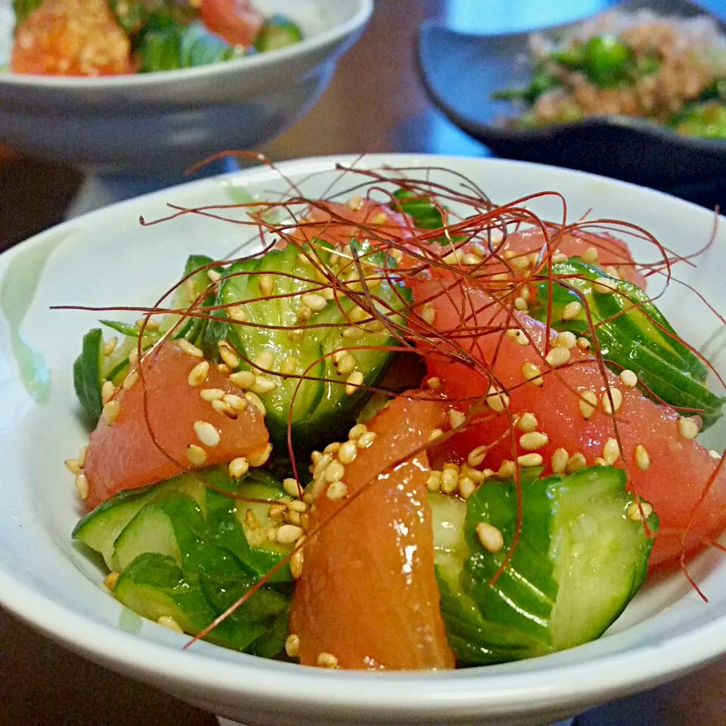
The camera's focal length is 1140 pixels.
The cucumber slice at x=541, y=566 is roughly 2.4 centimeters across.
The estimated distance from the cucumber slice at x=541, y=566 to the sliced cucumber piece at x=631, y=336 is 4.8 centimeters.
